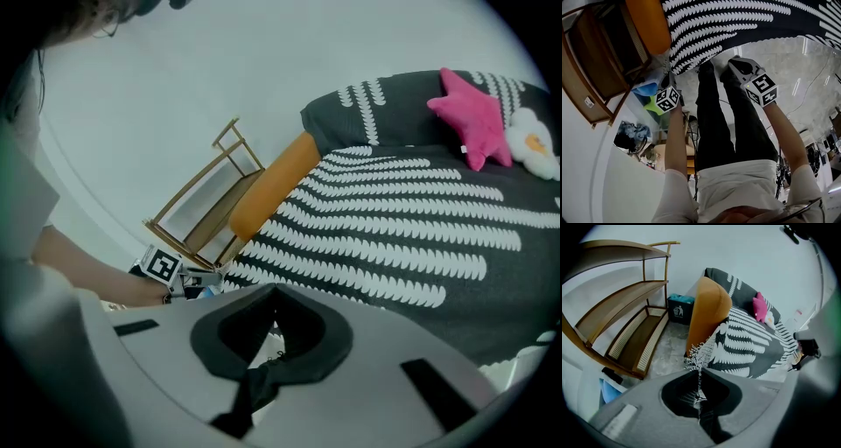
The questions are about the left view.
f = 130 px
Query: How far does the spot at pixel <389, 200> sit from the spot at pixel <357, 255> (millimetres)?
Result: 172 millimetres.
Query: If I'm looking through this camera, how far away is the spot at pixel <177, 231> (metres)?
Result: 0.751 metres.
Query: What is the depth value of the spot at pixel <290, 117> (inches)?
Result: 24.4 inches.
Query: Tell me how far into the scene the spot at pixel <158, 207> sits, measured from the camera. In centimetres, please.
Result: 61.6 centimetres.
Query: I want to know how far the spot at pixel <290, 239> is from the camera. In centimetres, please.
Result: 33.3 centimetres.
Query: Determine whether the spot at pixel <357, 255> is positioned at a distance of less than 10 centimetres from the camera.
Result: No.
